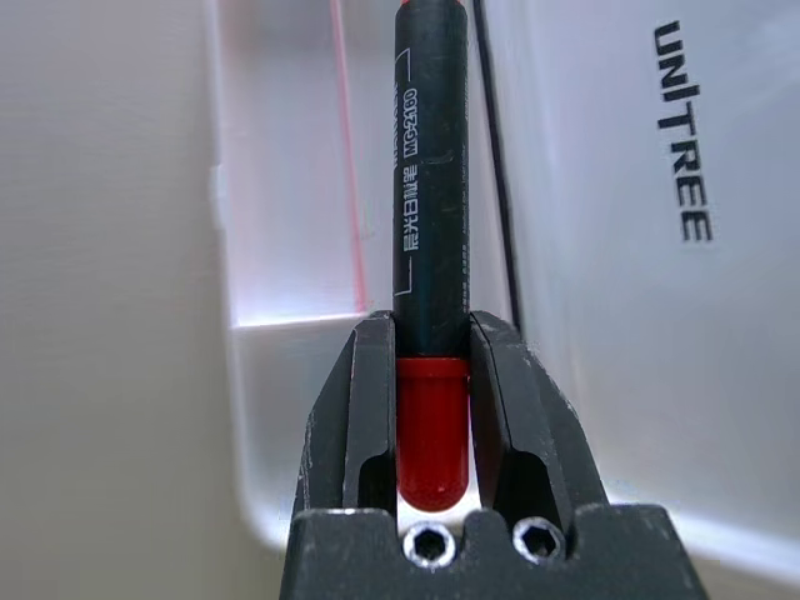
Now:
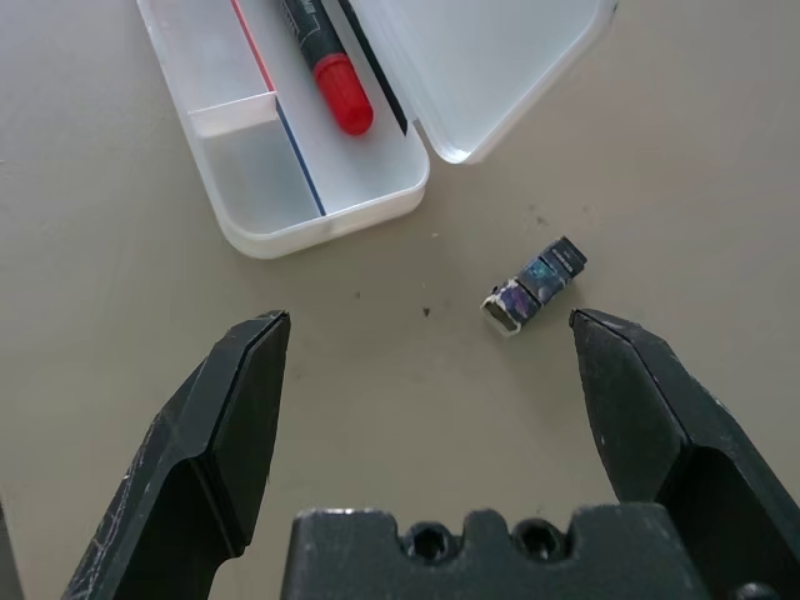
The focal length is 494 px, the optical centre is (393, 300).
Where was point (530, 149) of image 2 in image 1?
hidden
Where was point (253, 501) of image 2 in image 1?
on the gripper
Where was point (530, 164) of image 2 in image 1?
hidden
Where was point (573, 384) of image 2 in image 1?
out of view
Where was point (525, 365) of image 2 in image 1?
out of view
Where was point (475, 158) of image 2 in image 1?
hidden
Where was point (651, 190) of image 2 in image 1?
out of view
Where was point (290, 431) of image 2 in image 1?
out of view
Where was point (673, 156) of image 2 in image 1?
out of view
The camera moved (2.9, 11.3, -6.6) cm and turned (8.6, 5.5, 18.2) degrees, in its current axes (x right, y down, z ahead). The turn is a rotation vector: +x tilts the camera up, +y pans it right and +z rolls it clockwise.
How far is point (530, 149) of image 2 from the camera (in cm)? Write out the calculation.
In image 1: hidden, so can't triangulate
Depth by eye ≈ 22.4 cm
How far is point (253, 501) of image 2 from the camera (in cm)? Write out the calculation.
In image 1: it moves with the camera, so can't triangulate
Depth by eye ≈ 9.3 cm
